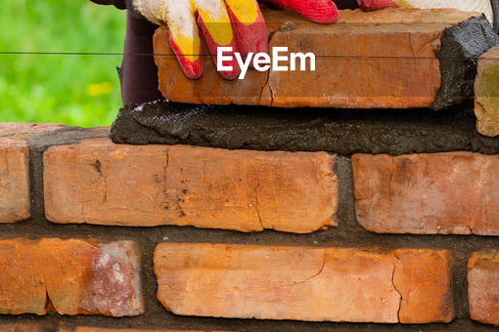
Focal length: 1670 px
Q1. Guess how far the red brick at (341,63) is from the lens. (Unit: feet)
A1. 4.5ft.

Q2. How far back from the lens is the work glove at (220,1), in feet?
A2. 4.5ft.

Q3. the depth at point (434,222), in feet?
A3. 4.6ft.

